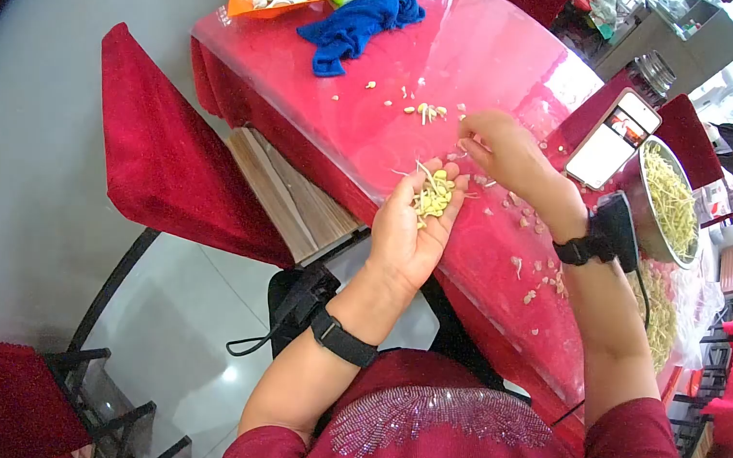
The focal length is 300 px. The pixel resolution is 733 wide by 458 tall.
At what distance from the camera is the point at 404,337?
97.9 centimetres

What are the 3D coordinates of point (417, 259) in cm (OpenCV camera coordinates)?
(4.5, 2.6, 25.8)

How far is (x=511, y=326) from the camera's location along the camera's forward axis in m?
0.29

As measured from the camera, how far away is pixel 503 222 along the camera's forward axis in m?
0.33

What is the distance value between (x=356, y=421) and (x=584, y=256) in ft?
0.84

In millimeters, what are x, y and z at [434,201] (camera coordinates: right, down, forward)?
(67, -28, 290)

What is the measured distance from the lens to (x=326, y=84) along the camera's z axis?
1.200 feet

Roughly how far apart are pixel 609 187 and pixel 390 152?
0.36m

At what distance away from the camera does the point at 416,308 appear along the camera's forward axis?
0.99m

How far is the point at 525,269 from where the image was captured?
311mm

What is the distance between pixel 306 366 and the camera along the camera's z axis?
23.7 centimetres

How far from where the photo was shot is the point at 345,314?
251mm

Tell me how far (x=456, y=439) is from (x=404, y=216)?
0.638 ft

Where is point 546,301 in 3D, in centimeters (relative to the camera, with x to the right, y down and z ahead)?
(21.6, 8.4, 30.2)

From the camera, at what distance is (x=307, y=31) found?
0.38 metres
